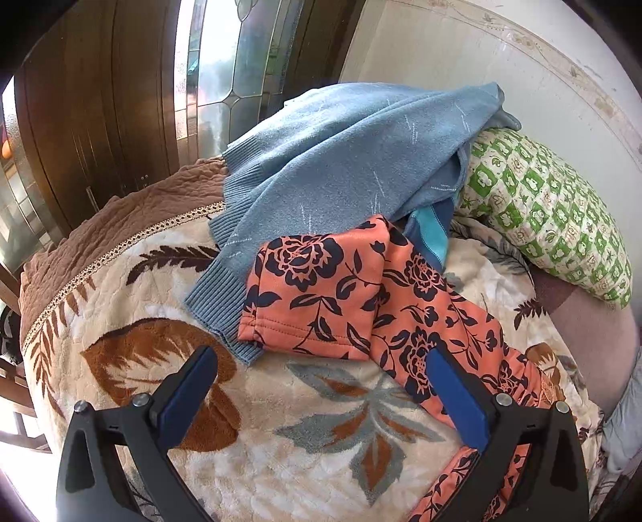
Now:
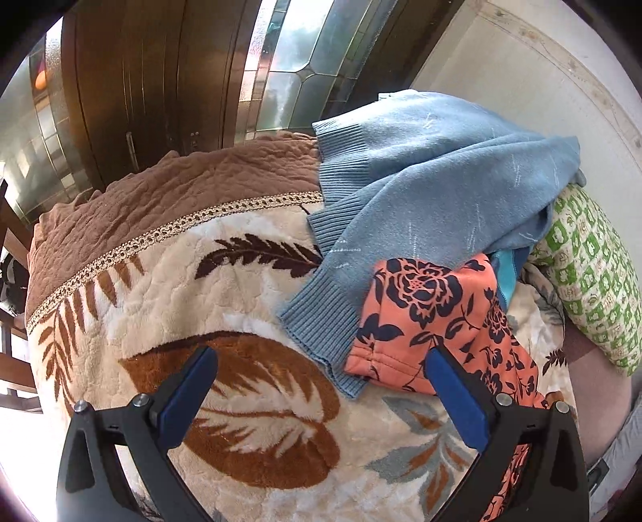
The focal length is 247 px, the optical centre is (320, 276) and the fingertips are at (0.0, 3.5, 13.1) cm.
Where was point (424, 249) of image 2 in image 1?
[321, 226]
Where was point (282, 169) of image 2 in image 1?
[195, 191]
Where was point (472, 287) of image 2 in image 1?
[353, 244]
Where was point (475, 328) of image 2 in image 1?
[372, 284]
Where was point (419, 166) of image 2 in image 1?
[304, 154]
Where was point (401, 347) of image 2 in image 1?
[281, 310]
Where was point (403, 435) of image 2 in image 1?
[313, 400]
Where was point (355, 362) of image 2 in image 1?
[242, 329]
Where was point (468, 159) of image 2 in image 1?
[353, 133]
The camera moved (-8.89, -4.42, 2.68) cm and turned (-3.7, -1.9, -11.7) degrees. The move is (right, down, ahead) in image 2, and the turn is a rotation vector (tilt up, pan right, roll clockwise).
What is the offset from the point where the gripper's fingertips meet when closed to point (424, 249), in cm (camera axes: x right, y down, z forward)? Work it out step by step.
Match in image 1: (321, 226)
Lens distortion: too large to triangulate
Estimated depth ≈ 24.9 cm
Right of the camera ≈ 11.3 cm
Down from the camera ≈ -2.9 cm
From the fingertips = (right, down, depth) − fingertips = (11.3, -2.9, 24.9) − (0.0, 3.5, 13.1) = (11.3, -6.4, 11.8) cm
Between the fingers? no
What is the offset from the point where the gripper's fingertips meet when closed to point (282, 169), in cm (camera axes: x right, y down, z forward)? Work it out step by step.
Match in image 1: (195, 191)
Lens distortion: too large to triangulate
Estimated depth ≈ 25.7 cm
Right of the camera ≈ -4.3 cm
Down from the camera ≈ -12.1 cm
From the fingertips = (right, down, depth) − fingertips = (-4.3, -12.1, 25.7) − (0.0, 3.5, 13.1) = (-4.3, -15.6, 12.6) cm
Between the fingers? no
